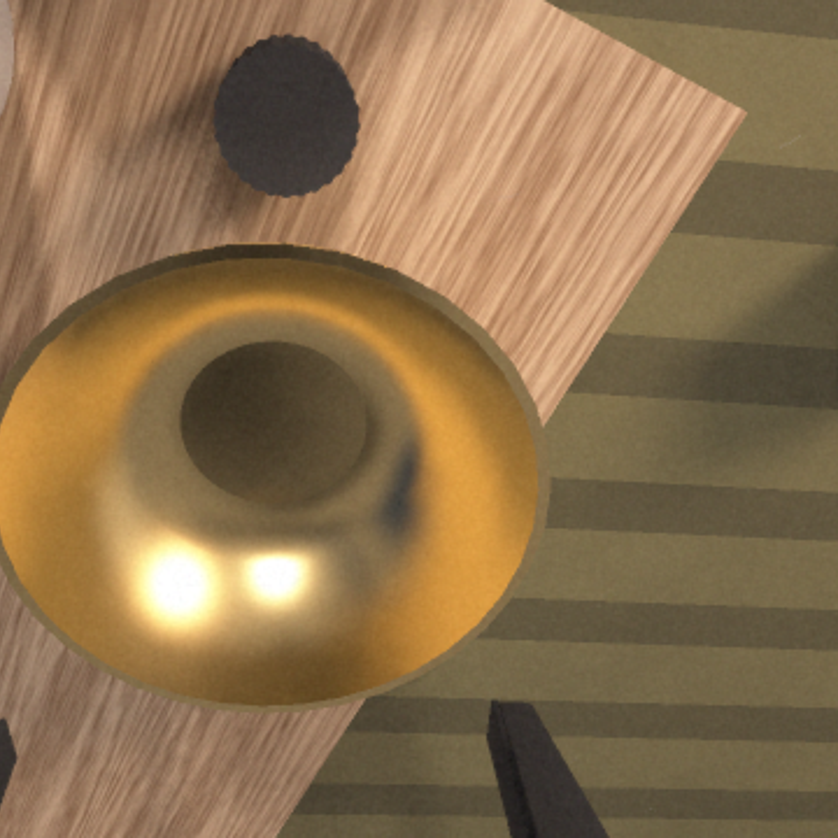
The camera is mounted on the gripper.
Is the cap beyond where the jaws end up after a 3.8 cm advance along their pointing direction? -> Yes
Approach-axis distance from fingertips to the bowl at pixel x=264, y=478, please. Use centimetres. -> 11 cm
how much up/down does the arm need to go, in the tool frame, to face the cap straight on
Use centimetres. -> 8 cm up
If we only count the gripper's forward direction, how far is pixel x=645, y=289 from the fingertips? Use centimetres. -> 12 cm
How much space is there between your fingertips and pixel x=387, y=548? Use centimetres. -> 12 cm
The gripper should point straight at pixel x=645, y=289. How far must it move in each in-plane direction? Use centimetres. -> 11 cm right and 3 cm up
Is the gripper going to be short of pixel x=729, y=524 even after moving 8.8 cm in the direction it points? -> Yes
